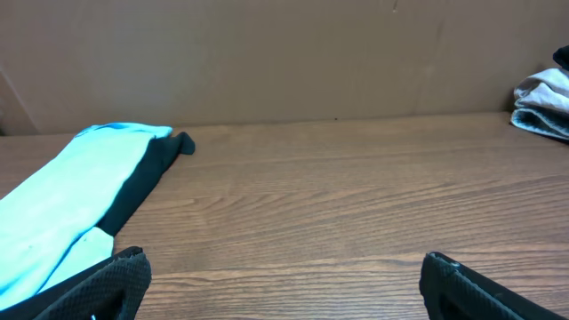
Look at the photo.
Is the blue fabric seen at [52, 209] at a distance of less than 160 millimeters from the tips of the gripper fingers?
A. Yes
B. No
B
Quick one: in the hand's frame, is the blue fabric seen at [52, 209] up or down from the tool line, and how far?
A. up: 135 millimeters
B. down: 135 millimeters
B
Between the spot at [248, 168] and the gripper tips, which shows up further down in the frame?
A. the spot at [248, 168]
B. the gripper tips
B
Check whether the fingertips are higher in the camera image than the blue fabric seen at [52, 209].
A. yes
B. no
B
